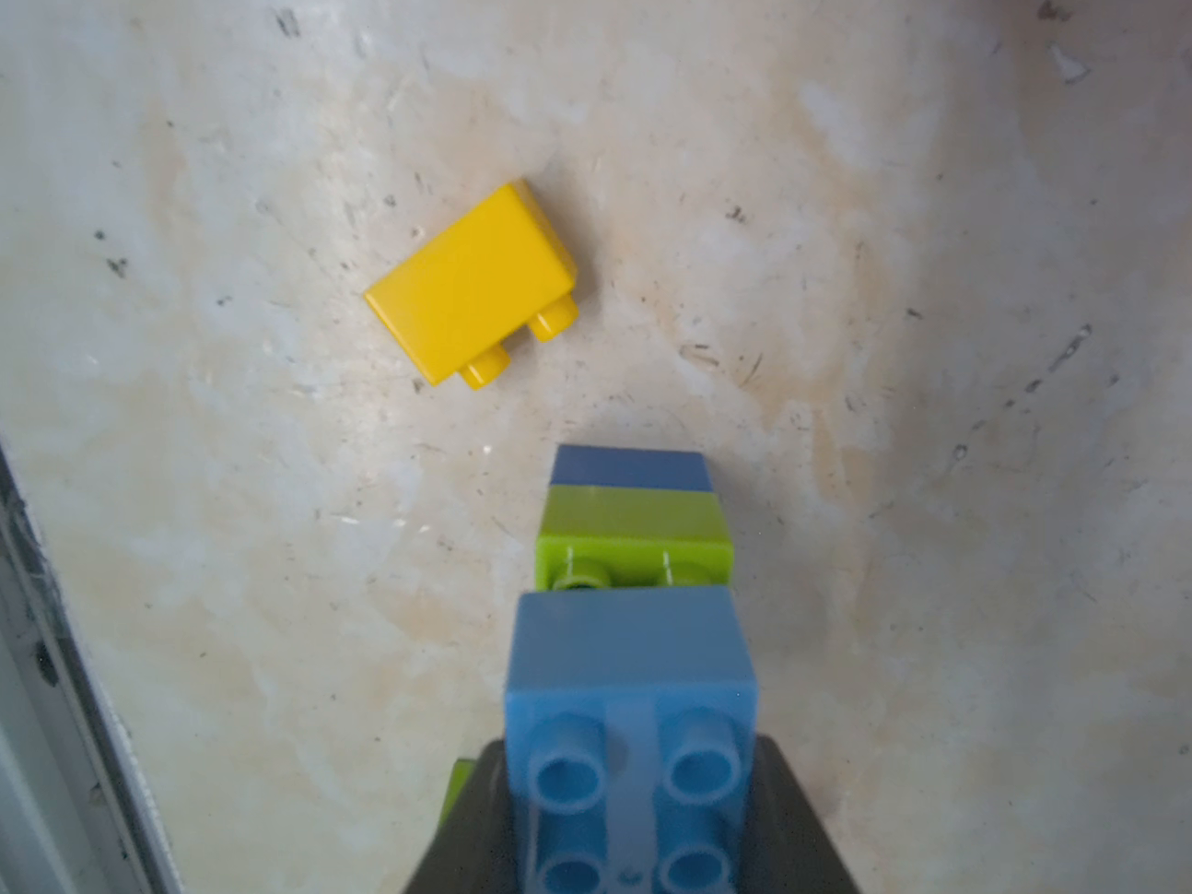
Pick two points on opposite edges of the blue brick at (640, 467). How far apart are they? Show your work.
True span ≈ 3.1 cm
Edges: (553, 464), (708, 471)
Apparent span = sqrt((708 - 553)^2 + (471 - 464)^2) = 155 px
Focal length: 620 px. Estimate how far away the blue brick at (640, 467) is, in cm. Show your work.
Depth = focal length * true span / apparent span = 620 * 3.1 / 155 = 12.4 cm
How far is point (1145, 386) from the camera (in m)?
0.129
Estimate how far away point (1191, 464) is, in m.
0.135
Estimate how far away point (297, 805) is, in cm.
16.9
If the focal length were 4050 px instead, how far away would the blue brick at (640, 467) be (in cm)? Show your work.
Depth = focal length * true span / apparent span = 4050 * 3.1 / 155 = 81.0 cm
